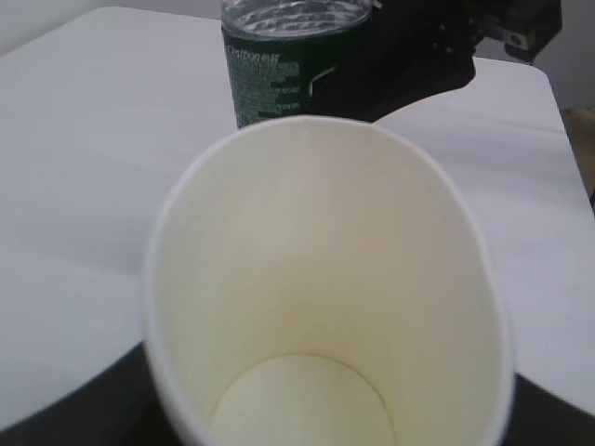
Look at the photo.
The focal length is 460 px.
**How far into the scene is point (x=573, y=178), counting from the camera?**
About 36cm from the camera.

**How far into the scene is point (x=143, y=199), counting from the camera?**
About 32cm from the camera.

**How far into the scene is point (x=569, y=78), counting from the camera?**
About 162cm from the camera.

**How far into the scene is point (x=55, y=264), counting from the camera?**
About 27cm from the camera.

**How far into the scene is point (x=530, y=202), counting from the camera?**
About 33cm from the camera.

**How far into the scene is point (x=516, y=245), counting from the camera?**
About 30cm from the camera.

